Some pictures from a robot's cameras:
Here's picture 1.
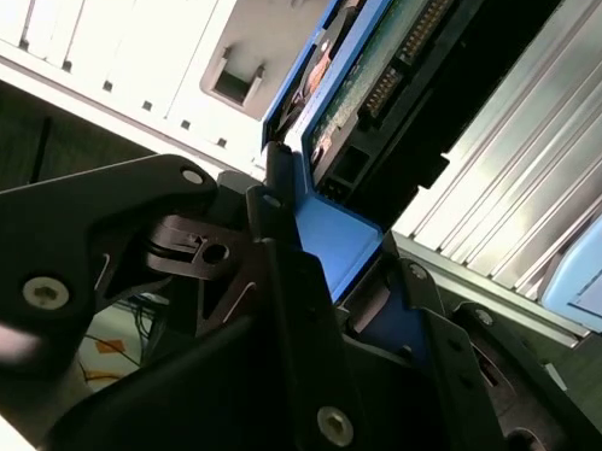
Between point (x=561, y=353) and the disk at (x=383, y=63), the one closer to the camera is the disk at (x=383, y=63).
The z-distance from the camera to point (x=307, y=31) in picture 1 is 42.3 cm.
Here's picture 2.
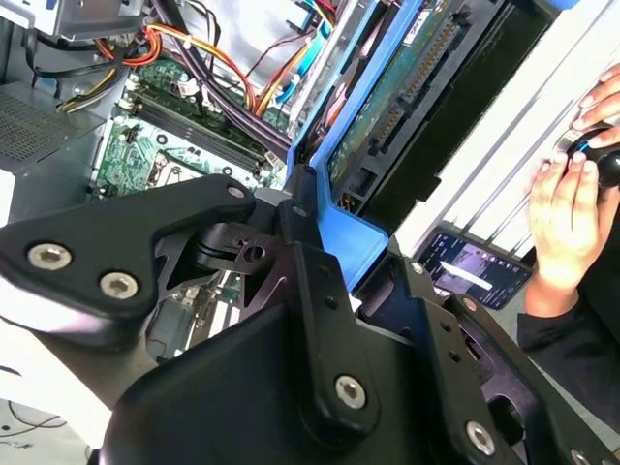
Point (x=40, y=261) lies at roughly 6.3 cm from the camera.
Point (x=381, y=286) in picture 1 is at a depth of 13.0 cm.
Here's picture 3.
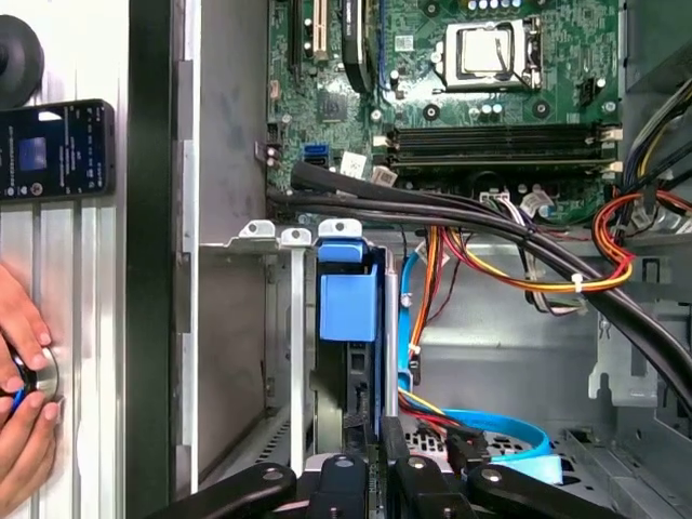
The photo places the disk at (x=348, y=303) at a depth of 16.8 cm.
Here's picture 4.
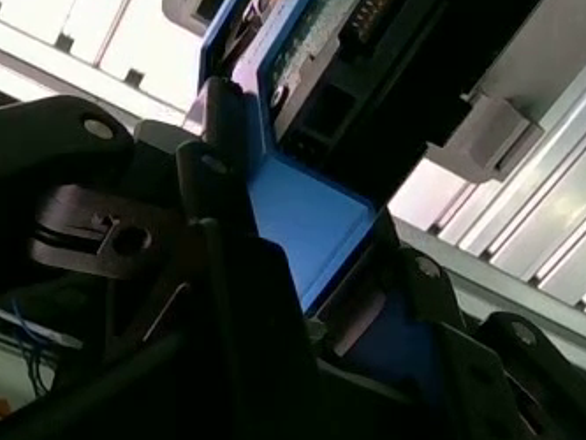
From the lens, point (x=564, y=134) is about 40.1 cm away.
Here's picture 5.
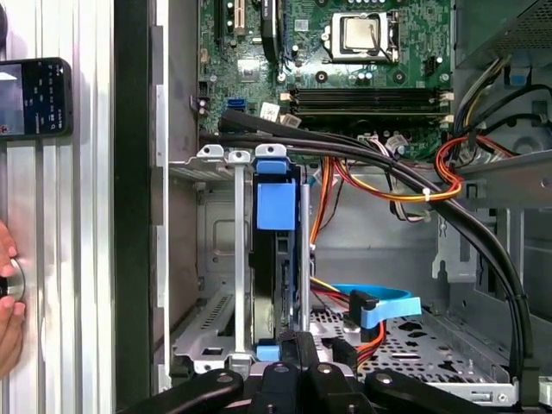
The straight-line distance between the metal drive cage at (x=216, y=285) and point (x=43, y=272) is 18.6 cm.
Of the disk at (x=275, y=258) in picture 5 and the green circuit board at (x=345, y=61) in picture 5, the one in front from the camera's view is the disk.
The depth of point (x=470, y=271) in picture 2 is 50.2 cm.
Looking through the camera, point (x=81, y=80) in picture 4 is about 36.2 cm away.
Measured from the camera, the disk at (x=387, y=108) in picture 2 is 12.3 cm away.
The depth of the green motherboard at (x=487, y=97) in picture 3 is 29.5 cm.
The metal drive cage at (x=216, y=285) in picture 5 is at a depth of 34.5 cm.
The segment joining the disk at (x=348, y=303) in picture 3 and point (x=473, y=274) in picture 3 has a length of 17.3 cm.
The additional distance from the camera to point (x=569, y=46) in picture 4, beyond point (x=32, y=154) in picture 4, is 27.2 cm.
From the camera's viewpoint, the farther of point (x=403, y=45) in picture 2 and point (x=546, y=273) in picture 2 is point (x=546, y=273) in picture 2.
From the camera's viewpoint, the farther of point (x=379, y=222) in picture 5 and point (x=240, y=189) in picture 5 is point (x=379, y=222) in picture 5.
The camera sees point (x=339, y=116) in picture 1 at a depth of 14.6 cm.
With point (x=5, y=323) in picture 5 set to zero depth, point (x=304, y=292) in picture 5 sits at -12.6 cm.
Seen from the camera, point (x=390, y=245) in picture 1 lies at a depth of 14.1 cm.
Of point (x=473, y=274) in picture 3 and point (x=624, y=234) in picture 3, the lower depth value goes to point (x=624, y=234) in picture 3.
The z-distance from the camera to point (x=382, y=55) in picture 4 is 12.5 cm.
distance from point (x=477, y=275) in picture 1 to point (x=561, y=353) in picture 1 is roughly 154.2 cm
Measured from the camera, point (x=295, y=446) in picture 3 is 17.5 cm away.
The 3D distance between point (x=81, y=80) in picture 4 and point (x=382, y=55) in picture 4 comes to 27.3 cm.
